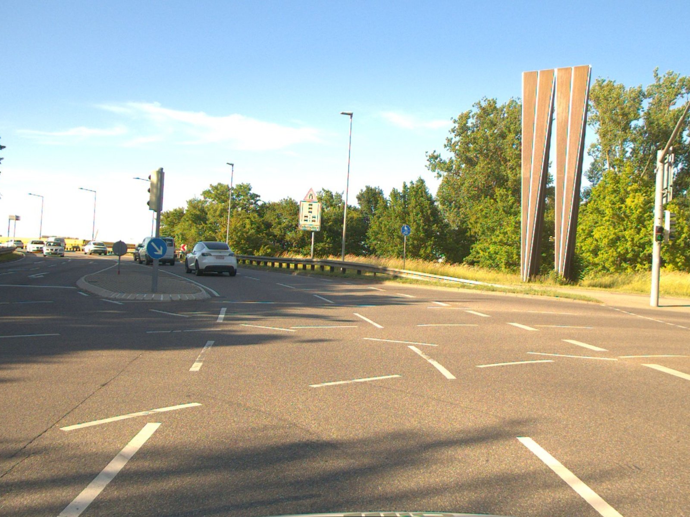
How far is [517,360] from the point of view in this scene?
1059 centimetres

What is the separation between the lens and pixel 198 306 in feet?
59.9

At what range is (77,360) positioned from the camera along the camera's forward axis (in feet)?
30.9

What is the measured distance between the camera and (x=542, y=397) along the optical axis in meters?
7.86

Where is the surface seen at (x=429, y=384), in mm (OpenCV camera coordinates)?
(1042, 1476, 8580)

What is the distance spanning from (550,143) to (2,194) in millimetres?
36422

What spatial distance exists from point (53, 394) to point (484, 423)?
4430 mm

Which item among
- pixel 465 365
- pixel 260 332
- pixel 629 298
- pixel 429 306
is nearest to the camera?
pixel 465 365

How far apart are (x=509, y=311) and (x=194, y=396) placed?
13.8m

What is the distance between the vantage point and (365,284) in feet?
97.9

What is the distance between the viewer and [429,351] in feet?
37.2

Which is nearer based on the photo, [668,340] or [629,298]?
[668,340]

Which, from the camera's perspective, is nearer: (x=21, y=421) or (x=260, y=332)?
(x=21, y=421)

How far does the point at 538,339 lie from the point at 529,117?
2987cm

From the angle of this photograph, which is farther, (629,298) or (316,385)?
(629,298)

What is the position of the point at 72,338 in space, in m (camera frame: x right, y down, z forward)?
(-4.41, 1.24, 11.41)

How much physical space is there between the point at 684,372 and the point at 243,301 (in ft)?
42.5

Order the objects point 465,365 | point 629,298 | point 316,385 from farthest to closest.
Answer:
point 629,298
point 465,365
point 316,385

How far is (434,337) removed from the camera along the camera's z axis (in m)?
13.5

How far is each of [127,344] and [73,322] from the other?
120 inches

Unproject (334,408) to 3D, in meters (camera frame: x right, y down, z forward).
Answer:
(-0.11, 1.45, 7.06)

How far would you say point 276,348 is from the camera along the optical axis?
37.3 ft

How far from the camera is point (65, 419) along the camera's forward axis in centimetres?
629
